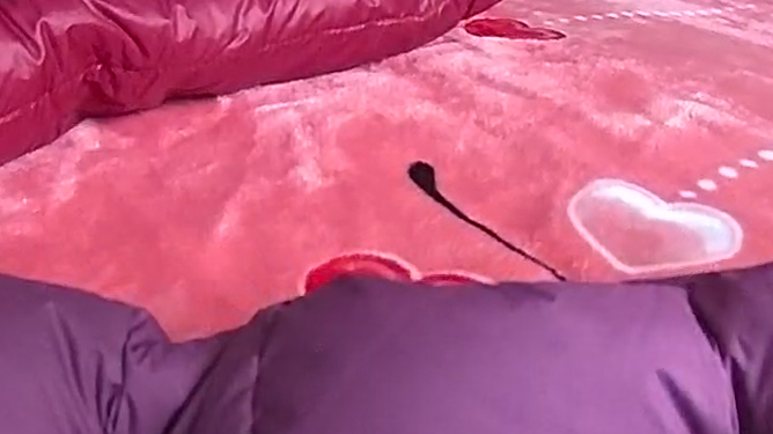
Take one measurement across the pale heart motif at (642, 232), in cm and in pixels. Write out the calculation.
Physical span ≈ 5.6 cm
Edges: (567, 209), (727, 259)
Span in pixels = √((727 − 567)² + (259 − 209)²) = 168 px
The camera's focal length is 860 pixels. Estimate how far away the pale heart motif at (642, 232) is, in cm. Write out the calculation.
Depth = focal length × physical span ÷ span in pixels = 860 × 5.6 ÷ 168 = 28.7 cm
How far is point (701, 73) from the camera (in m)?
0.432
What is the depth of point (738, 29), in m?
0.548
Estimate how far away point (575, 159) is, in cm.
31.9
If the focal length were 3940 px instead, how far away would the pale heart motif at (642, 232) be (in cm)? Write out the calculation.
Depth = focal length × physical span ÷ span in pixels = 3940 × 5.6 ÷ 168 = 131.3 cm
